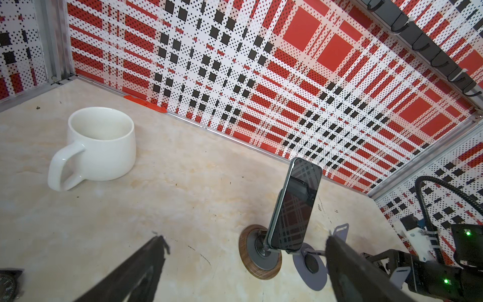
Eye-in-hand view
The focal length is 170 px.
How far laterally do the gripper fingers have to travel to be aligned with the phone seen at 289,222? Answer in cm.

7.6 right

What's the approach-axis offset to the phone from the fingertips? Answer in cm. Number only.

13.9

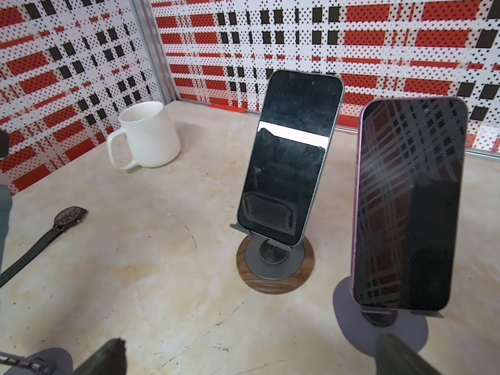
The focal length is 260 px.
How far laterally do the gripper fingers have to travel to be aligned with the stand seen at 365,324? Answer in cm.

11.1 right

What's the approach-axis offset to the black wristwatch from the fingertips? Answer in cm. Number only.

30.2

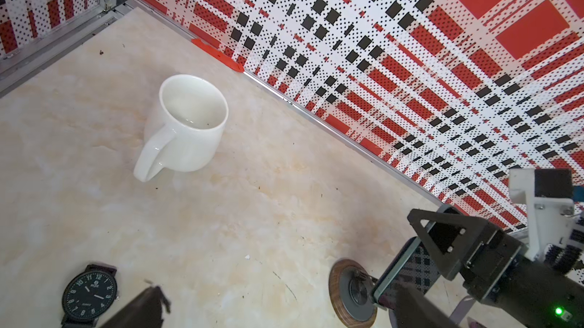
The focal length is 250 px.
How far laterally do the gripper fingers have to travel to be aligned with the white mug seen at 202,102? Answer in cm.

10.0 left

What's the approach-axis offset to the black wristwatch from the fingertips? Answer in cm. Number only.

8.5

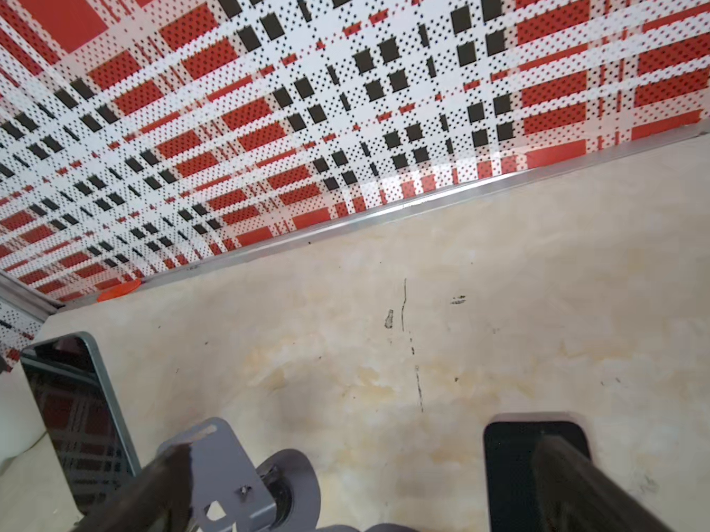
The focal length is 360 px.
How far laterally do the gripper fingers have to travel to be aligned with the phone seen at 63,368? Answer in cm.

24.2 left

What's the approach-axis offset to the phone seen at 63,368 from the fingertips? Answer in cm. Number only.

15.8

